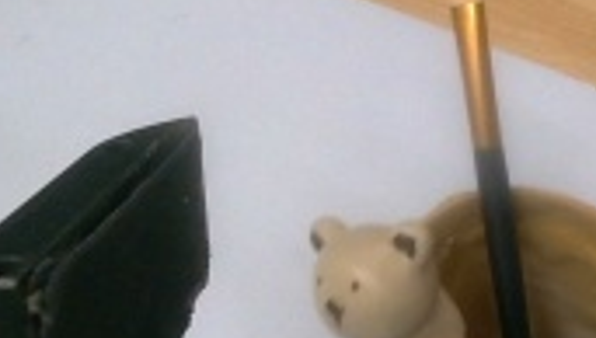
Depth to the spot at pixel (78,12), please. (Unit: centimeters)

Approximately 42.9 cm.

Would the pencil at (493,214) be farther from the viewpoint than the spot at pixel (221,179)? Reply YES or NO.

NO.

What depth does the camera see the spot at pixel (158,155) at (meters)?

Approximately 0.086 m.

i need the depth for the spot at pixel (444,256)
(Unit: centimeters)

Approximately 19.6 cm.

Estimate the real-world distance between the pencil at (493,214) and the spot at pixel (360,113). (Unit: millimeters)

Approximately 152 mm.

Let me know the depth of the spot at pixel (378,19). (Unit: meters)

Approximately 0.364 m.

